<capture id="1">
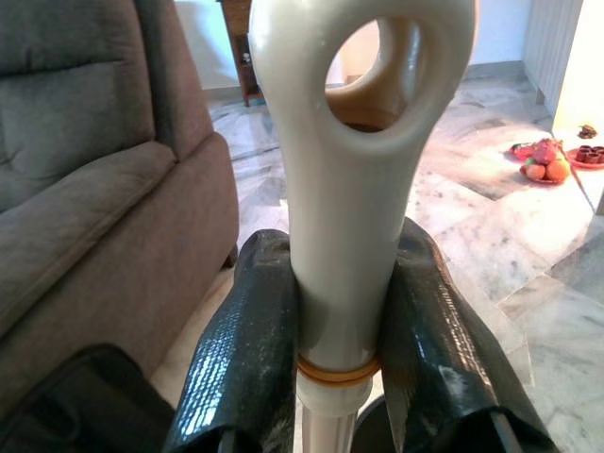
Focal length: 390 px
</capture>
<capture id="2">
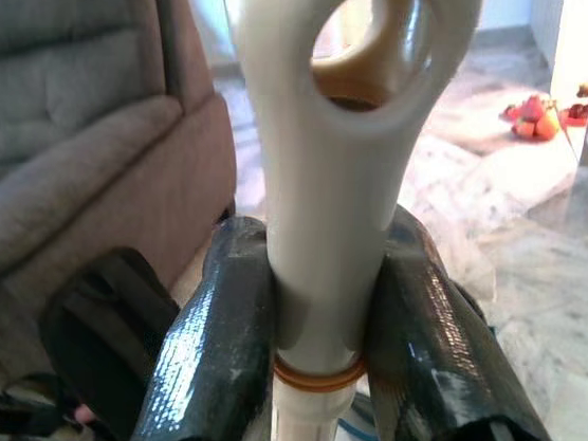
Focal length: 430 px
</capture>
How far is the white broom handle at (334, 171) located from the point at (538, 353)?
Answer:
108.1 centimeters
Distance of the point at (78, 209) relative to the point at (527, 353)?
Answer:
100.4 centimeters
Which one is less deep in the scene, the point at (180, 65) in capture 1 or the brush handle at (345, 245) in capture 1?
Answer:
the brush handle at (345, 245) in capture 1
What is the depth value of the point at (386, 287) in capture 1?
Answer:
7.6 centimeters
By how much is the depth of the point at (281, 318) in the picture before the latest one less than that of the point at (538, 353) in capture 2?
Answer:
89.2 centimeters
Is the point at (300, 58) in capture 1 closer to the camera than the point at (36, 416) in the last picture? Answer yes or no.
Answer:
yes
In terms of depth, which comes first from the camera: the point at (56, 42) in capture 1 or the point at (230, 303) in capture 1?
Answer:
the point at (230, 303) in capture 1
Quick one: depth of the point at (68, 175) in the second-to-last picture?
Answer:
88.0 centimeters
